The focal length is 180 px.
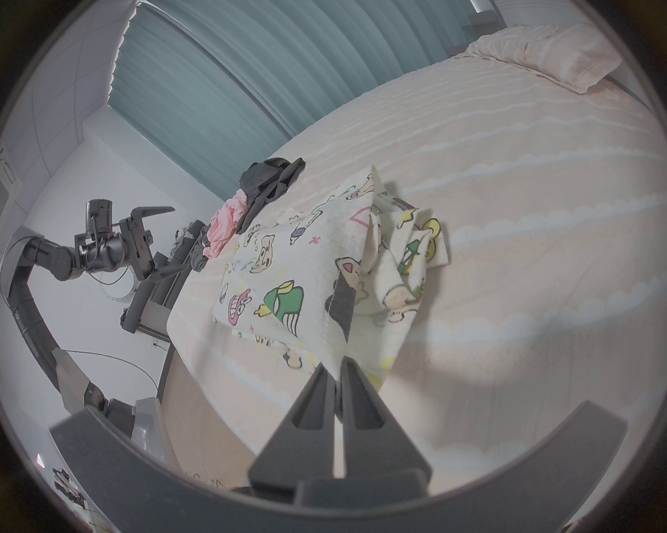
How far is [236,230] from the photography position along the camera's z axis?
19.86 inches

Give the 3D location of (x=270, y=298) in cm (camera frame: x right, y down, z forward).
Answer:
(-4.3, 2.1, 11.8)

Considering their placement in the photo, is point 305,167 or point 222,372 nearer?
point 222,372

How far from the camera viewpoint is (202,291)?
1.584 feet

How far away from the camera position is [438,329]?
4.12 inches

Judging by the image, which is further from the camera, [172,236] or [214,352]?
[172,236]

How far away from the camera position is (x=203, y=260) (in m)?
0.643

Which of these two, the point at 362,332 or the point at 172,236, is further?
the point at 172,236

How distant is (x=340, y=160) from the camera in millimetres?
340

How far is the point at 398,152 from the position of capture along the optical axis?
23.4 centimetres

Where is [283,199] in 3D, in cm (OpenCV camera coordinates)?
(-12.2, -16.6, 41.9)

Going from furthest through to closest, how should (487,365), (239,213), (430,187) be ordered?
(239,213), (430,187), (487,365)

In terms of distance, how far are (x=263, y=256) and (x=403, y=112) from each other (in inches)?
17.09

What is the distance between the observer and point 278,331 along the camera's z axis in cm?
12.3

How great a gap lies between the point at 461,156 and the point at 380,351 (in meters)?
0.223

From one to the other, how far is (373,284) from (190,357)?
1.480 feet

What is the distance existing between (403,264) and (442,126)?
0.267m

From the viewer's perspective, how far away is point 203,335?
32.1 centimetres

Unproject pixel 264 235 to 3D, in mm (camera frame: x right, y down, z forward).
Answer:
(-73, -34, 185)

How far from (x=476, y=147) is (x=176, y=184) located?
2870 millimetres

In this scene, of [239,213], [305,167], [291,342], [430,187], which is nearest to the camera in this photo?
[291,342]

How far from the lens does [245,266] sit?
0.183 meters

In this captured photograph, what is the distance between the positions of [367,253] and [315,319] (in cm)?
5.4
